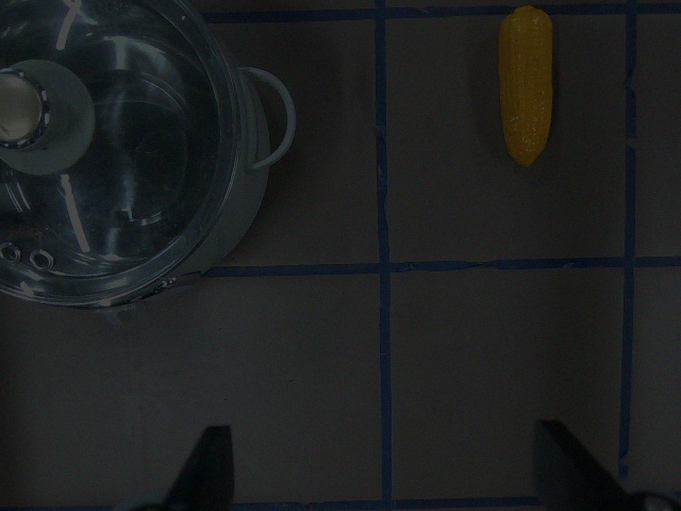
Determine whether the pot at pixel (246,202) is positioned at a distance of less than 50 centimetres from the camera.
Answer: yes
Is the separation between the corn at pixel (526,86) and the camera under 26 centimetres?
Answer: no
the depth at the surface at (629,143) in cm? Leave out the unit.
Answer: 46.5
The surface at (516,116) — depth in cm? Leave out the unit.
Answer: 43.3
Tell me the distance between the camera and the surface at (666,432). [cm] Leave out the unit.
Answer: 48.6
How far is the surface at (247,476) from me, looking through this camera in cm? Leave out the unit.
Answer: 48.8
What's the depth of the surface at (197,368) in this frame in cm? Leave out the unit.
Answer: 48.0
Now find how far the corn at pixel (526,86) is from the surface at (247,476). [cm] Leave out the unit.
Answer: 45.1
